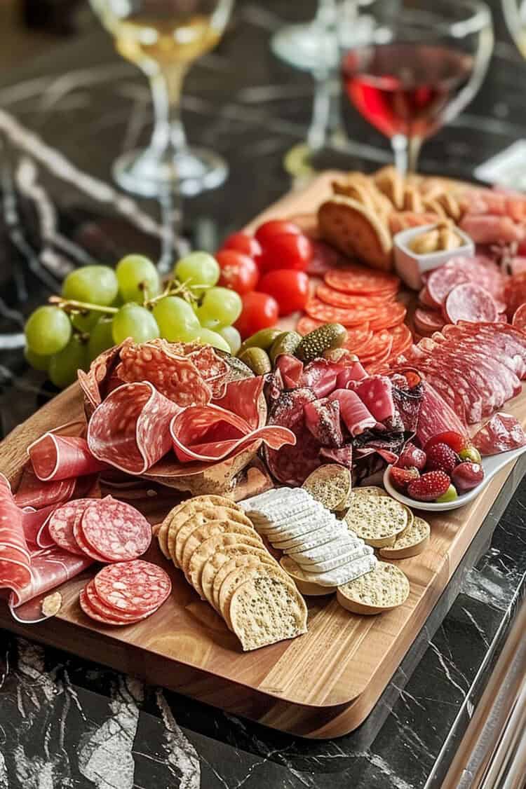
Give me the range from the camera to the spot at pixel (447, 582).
About 107.5 centimetres.

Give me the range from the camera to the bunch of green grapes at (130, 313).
About 121.7 centimetres.

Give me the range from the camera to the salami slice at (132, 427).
About 112.8 centimetres.

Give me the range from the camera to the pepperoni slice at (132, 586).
About 104.3 centimetres.

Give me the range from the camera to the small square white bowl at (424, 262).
About 133.9 centimetres.

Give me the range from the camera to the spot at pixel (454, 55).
About 149.9 centimetres.

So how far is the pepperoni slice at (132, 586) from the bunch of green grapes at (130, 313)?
About 25.0 centimetres.

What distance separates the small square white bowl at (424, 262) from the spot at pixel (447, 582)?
About 34.8 centimetres.

